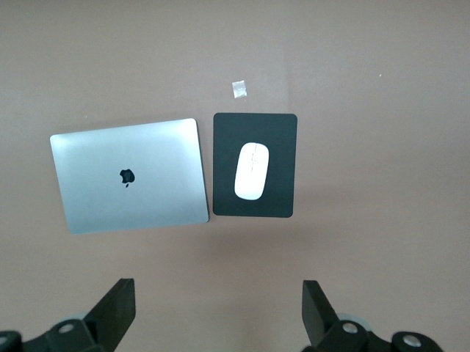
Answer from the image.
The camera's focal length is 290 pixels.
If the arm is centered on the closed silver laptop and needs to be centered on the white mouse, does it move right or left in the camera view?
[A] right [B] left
A

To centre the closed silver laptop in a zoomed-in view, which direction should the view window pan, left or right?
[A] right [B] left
B

